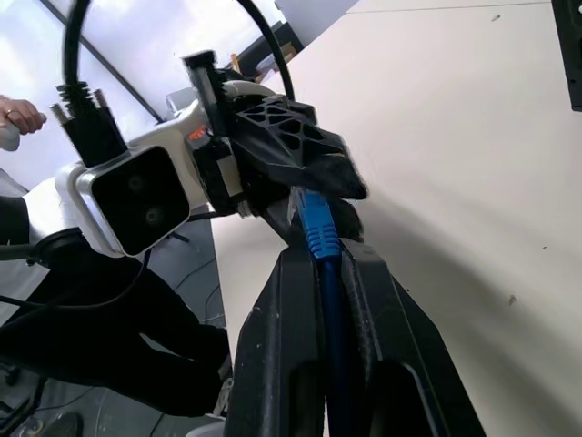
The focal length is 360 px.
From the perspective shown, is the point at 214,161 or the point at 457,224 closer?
the point at 214,161

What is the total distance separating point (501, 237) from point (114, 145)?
0.203 m

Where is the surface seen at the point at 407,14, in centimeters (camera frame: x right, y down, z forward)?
(16.1, -27.2, 47.1)

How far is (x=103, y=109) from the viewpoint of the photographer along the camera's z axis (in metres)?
0.160

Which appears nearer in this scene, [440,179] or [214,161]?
[214,161]

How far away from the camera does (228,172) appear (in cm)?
17.8

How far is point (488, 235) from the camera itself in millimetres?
198

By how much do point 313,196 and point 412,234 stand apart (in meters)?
0.139

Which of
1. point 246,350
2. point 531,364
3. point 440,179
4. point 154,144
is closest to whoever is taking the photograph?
point 246,350

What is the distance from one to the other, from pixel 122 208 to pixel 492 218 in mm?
197

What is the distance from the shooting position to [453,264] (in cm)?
20.0

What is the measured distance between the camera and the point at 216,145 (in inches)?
6.70

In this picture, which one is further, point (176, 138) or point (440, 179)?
point (440, 179)

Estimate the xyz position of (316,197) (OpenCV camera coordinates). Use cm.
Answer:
(0.9, -0.7, 10.9)

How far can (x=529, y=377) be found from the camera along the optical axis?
14.7cm

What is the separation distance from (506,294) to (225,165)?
0.494 ft

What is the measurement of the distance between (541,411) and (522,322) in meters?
0.037

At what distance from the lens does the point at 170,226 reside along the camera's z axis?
0.613 feet

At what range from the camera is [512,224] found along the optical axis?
193mm

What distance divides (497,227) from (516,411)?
0.310 feet

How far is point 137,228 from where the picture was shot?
6.84 inches

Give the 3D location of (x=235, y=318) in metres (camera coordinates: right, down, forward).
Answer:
(-0.040, 0.076, 0.278)

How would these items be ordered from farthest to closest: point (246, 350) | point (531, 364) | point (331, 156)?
point (531, 364) → point (331, 156) → point (246, 350)
